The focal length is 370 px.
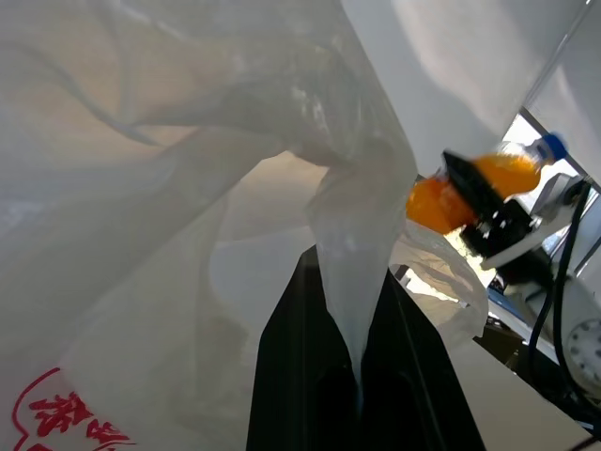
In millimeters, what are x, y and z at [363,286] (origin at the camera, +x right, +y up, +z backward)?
(11, -11, -66)

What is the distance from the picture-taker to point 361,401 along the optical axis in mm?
61

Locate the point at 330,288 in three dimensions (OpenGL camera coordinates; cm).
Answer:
(0.5, -1.1, -6.7)

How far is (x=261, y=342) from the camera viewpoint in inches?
2.57

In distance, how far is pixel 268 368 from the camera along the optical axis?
0.203 ft

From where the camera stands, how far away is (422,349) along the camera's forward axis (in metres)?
0.061

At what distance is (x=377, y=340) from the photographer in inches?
2.50

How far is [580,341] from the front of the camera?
11.58 inches

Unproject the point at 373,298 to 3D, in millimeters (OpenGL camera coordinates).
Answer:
(13, -13, -66)

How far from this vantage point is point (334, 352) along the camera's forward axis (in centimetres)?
6.2

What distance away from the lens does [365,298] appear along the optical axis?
0.215 ft

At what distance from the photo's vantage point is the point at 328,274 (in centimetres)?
6.6
